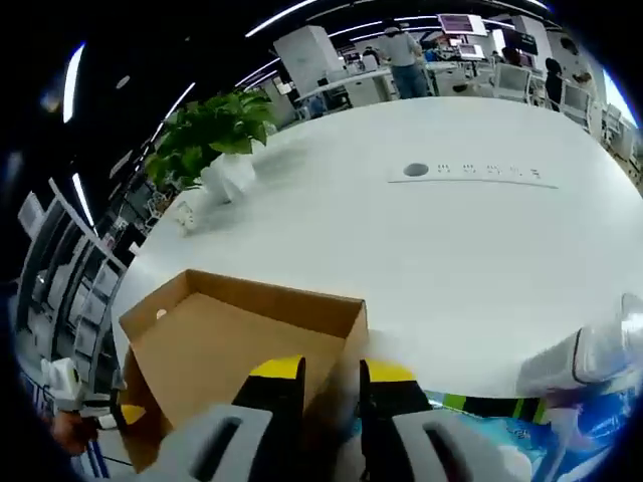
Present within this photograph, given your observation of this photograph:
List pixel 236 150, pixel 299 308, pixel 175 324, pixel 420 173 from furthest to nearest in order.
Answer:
1. pixel 236 150
2. pixel 420 173
3. pixel 175 324
4. pixel 299 308

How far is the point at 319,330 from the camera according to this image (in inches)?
7.01

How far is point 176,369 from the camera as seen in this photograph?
0.158 m

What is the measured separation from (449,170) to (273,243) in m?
0.294

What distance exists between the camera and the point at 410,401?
64mm

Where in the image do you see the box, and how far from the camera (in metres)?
(231,341), 0.187 metres

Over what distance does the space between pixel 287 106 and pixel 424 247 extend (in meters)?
5.184

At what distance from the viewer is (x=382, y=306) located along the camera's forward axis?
0.188 meters

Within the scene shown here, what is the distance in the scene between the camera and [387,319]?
17.9cm

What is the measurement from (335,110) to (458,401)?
171.97 inches

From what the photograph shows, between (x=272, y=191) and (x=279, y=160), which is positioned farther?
(x=279, y=160)

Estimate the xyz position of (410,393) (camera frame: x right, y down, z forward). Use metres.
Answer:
(0.032, 0.054, 0.069)

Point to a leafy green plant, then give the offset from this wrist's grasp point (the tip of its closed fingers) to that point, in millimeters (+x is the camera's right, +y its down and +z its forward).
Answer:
(226,146), offset (-237, -301, 243)

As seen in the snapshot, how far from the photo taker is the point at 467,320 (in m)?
0.146

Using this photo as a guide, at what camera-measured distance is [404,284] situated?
0.193 metres

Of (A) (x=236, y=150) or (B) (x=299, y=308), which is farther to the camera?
(A) (x=236, y=150)

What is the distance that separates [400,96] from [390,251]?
8.970ft

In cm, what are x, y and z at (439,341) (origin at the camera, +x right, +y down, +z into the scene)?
(8.8, 6.7, 14.7)

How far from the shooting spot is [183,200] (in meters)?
0.981
